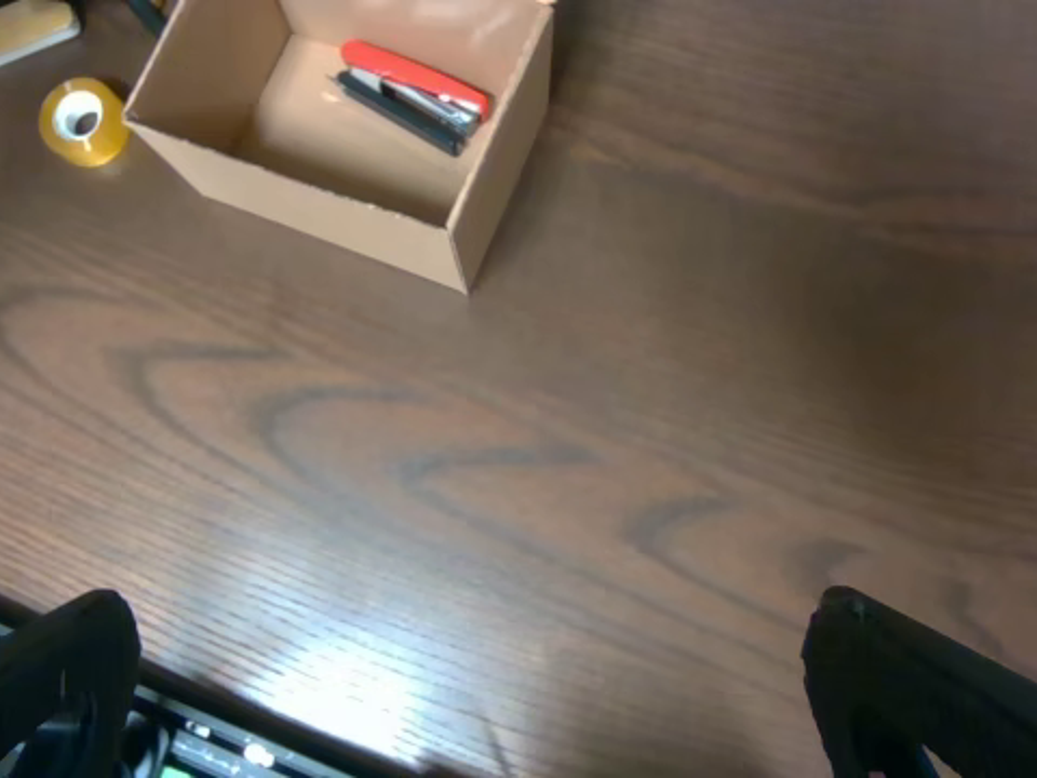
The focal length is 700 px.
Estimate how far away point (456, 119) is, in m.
0.43
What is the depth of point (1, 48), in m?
0.49
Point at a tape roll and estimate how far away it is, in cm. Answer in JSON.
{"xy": [85, 132], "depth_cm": 47.5}
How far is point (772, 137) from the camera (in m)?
0.43
